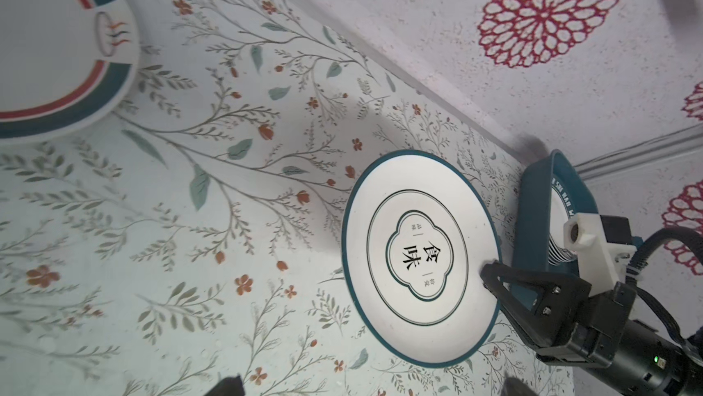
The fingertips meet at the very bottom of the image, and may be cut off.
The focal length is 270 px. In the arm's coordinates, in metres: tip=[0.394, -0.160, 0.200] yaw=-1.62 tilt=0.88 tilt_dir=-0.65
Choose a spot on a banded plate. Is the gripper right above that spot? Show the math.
Banded plate: pixel (64, 76)
Spot straight below the gripper: (246, 338)
Offset right in the picture: about -0.145 m
Offset up in the picture: about 0.184 m
Picture right, in the arm's axes = (cos(yaw), sin(yaw)) = (cos(-1.62), sin(-1.62)) = (-0.049, -0.999)
Picture up, in the arm's axes = (-sin(yaw), cos(yaw)) = (0.999, -0.049)
Move = offset right * picture right + offset up * picture up = -0.145 * (-0.049, -0.999) + 0.184 * (0.999, -0.049) = (0.191, 0.136) m
Goal = tip + move = (0.394, -0.160) + (0.191, 0.136) = (0.585, -0.024) m
Length of the move = sqrt(0.191^2 + 0.136^2) = 0.234 m
Lined up (within 0.02 m)? 0.234 >= 0.02, so no
